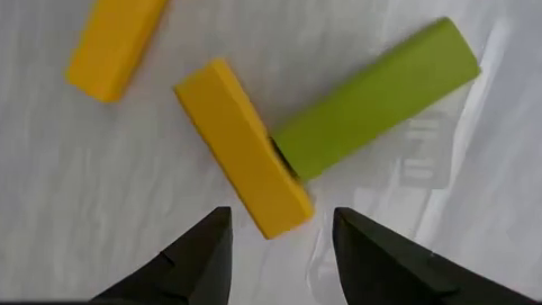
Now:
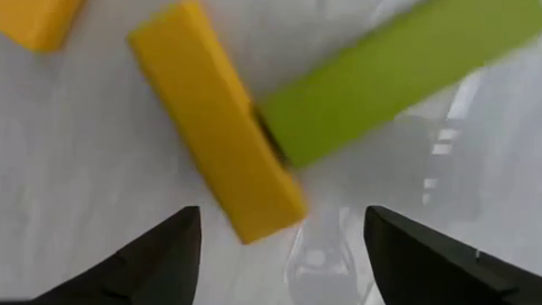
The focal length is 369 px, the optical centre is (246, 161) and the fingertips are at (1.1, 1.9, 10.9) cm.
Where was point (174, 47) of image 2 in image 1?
[209, 96]
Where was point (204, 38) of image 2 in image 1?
[230, 91]
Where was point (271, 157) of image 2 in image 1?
[284, 171]
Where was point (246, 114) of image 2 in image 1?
[264, 142]
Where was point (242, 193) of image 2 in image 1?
[263, 199]
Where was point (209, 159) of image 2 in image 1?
[237, 174]
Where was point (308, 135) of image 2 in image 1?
[311, 155]
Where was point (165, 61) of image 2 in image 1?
[202, 106]
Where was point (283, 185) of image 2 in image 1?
[294, 193]
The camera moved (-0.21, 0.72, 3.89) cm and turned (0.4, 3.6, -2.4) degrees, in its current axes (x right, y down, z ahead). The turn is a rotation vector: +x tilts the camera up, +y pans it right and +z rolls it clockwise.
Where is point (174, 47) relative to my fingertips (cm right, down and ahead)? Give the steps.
Match in image 1: (209, 96)
Lens distortion: small
Without the rotation = (209, 96) rotated by (-0.4, -3.6, 2.4) degrees = (188, 96)
Parallax in y = 96 - 47 = 49 px
Pixels from centre = 96 - 161 = -65 px
Depth = (focal length * move down - pixels from centre * move ahead) / parallax = (369 * 0.72 - (-65) * 3.89) / 49 = (265.68 - (-252.85)) / 49 = 518.53 / 49 = 10.6 cm
Right of the camera = (x - centre x) * depth / focal length = (174 - 246) * 10.6 / 369 = -2.1 cm
Down from the camera = (y - centre y) * depth / focal length = (47 - 161) * 10.6 / 369 = -3.3 cm
From the fingertips = (right, down, depth) - fingertips = (-2.1, -3.3, 10.6) - (1.1, 1.9, 10.9) = (-3.2, -5.2, -0.3) cm
Is that point where the fingertips would close? no
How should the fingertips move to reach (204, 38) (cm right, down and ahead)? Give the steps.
Match in image 1: (230, 91)
Lens distortion: small
Without the rotation = (230, 91) rotated by (-0.4, -3.6, 2.4) degrees = (210, 92)
Parallax in y = 92 - 38 = 54 px
Pixels from centre = 92 - 161 = -69 px
Depth = (focal length * move down - pixels from centre * move ahead) / parallax = (369 * 0.72 - (-69) * 3.89) / 54 = (265.68 - (-268.41)) / 54 = 534.09 / 54 = 9.9 cm
Right of the camera = (x - centre x) * depth / focal length = (204 - 246) * 9.9 / 369 = -1.1 cm
Down from the camera = (y - centre y) * depth / focal length = (38 - 161) * 9.9 / 369 = -3.3 cm
From the fingertips = (right, down, depth) - fingertips = (-1.1, -3.3, 9.9) - (1.1, 1.9, 10.9) = (-2.2, -5.2, -1.0) cm
Is that point where the fingertips would close? no
